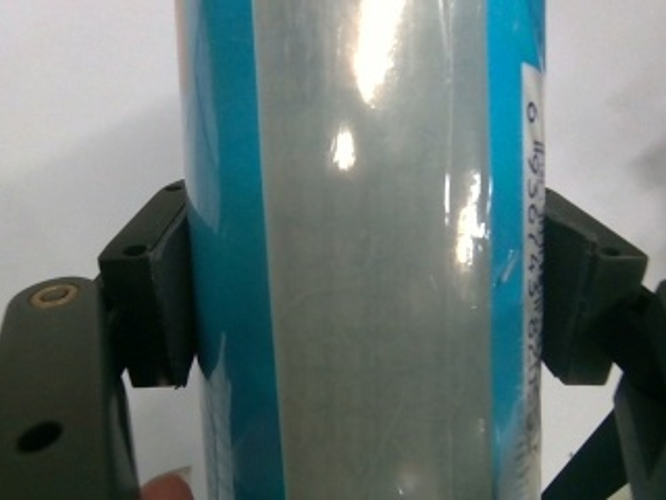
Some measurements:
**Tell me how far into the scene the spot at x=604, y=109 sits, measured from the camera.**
34.3 centimetres

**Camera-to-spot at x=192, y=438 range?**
20.8 centimetres

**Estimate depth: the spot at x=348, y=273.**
6.7 centimetres

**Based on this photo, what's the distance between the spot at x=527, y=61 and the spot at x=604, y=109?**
33.2 centimetres

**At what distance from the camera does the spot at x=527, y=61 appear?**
7.2 centimetres

